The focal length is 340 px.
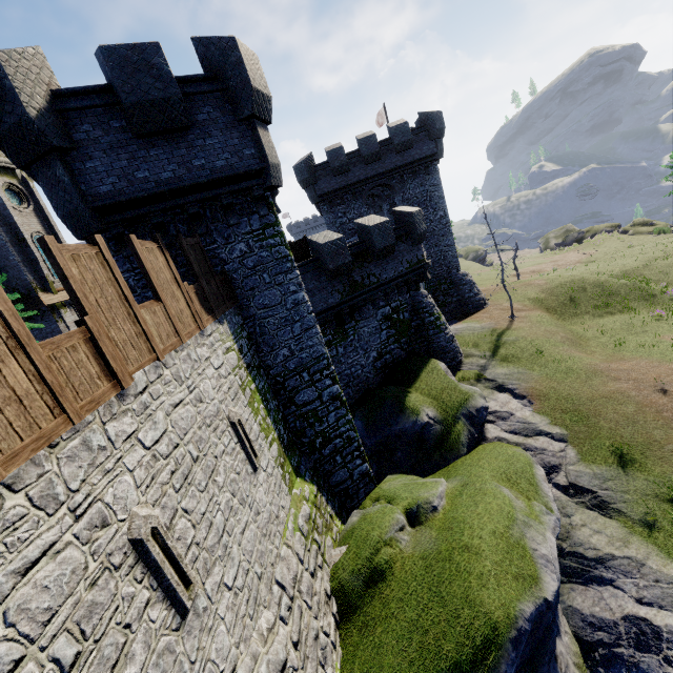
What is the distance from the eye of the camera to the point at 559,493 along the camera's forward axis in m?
12.6

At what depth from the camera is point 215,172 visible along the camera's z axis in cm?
947

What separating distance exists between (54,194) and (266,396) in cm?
744

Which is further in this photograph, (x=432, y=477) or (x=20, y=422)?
(x=432, y=477)

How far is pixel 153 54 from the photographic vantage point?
807cm

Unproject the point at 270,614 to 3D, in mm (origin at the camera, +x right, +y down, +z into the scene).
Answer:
(-1305, 5521, 6680)

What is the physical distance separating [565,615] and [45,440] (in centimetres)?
1399

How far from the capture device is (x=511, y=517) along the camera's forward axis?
958 centimetres

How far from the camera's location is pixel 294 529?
355 inches

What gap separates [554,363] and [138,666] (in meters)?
20.4

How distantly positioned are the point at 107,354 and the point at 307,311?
24.7 feet

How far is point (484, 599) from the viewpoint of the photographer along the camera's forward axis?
7445 mm

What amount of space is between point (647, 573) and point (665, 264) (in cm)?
3102

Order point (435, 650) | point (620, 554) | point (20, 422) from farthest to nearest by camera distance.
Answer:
point (620, 554) > point (435, 650) > point (20, 422)

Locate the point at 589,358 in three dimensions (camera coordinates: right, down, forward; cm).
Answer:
(1379, 118, 1834)

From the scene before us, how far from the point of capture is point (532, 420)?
15.6 metres

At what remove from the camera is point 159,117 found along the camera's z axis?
8.39 metres

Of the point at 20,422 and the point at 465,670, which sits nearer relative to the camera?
the point at 20,422

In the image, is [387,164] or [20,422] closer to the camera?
[20,422]

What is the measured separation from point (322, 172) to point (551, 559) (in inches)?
1040

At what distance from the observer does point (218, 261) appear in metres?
10.2

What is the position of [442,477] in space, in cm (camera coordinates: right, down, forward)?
(438, 586, 1395)

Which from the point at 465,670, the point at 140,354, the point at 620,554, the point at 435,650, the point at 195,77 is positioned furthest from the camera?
the point at 620,554
